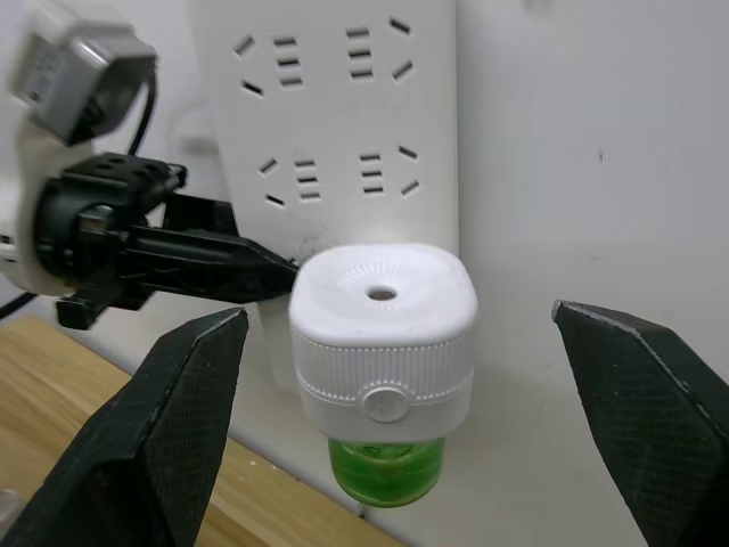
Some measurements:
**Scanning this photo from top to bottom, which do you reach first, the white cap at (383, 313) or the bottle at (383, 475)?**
the white cap

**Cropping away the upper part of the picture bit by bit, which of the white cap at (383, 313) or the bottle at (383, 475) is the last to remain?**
the bottle

